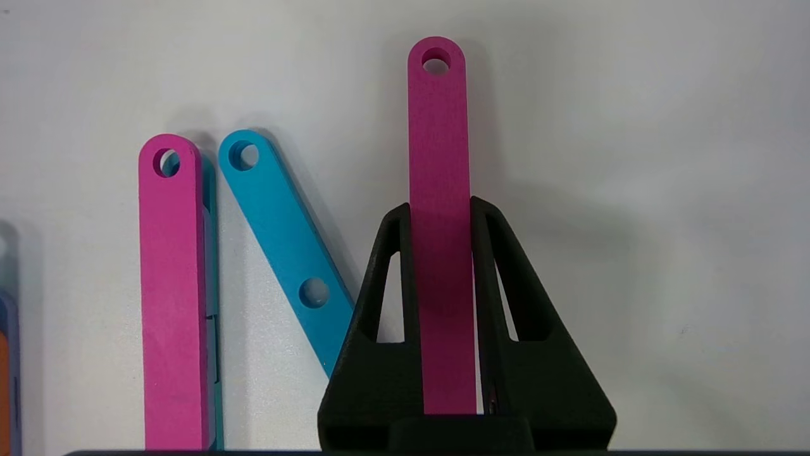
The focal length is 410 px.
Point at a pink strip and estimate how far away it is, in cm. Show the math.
Position in the image: (173, 244)
Edge pixels: (142, 292), (204, 291)
Span in the image = √((204 − 142)² + (292 − 291)²) = 62 px
Actual span ≈ 2.0 cm
Distance from the camera = focal length × actual span / span in the image = 410 × 2.0 / 62 = 13.2 cm
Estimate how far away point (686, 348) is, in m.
0.13
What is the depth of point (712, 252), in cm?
13.0
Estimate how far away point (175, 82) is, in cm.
14.3
